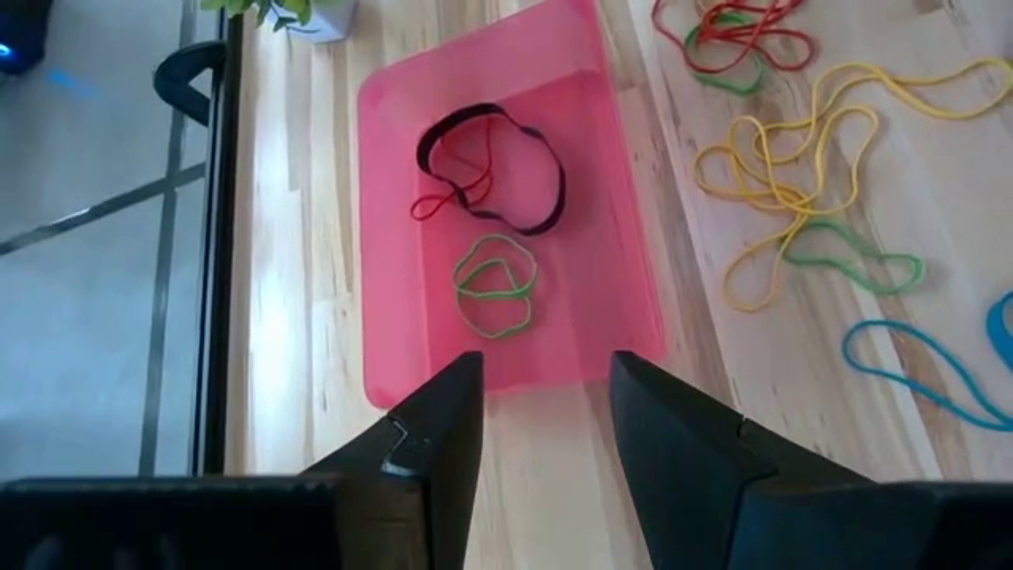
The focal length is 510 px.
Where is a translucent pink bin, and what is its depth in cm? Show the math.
Position in the image: (529, 64)
Edge pixels: (470, 34), (518, 388)
Size in pixels = sqrt((518 - 470)^2 + (388 - 34)^2) = 357 px
Physical size: about 25.7 cm
Depth = focal length * physical size / size in pixels = 510 * 25.7 / 357 = 36.7 cm
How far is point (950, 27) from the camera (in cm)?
31.2
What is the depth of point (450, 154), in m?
0.429
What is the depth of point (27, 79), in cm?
284.5
